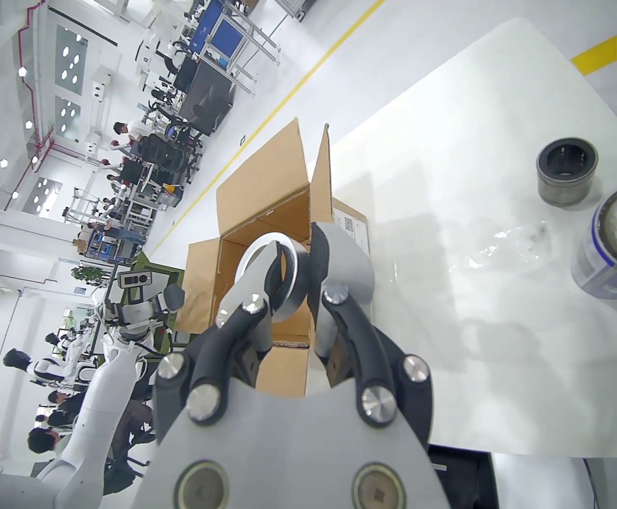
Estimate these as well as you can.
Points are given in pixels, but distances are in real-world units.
What distance separates point <130, 15> from point <207, 200>? No need to be exact. Don't use digits. -> four hundred thirty-nine centimetres
What distance separates point <306, 322> from point <447, 219>? No need to be exact. Don't use digits. -> thirty-three centimetres
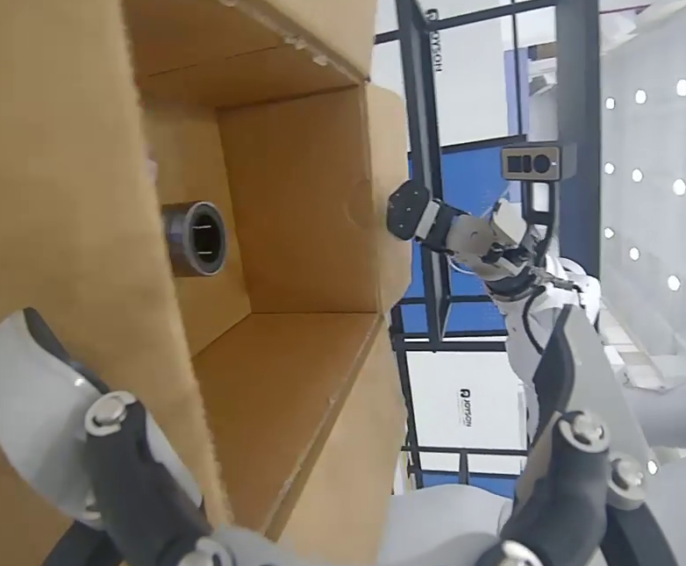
What distance separates point <487, 115> from point <491, 103>? No need to be exact. Don't use digits. -> eight centimetres
What distance separates point <9, 261> from point <679, 191>? No need to be exact. Don't use digits. -> six hundred eighty-five centimetres
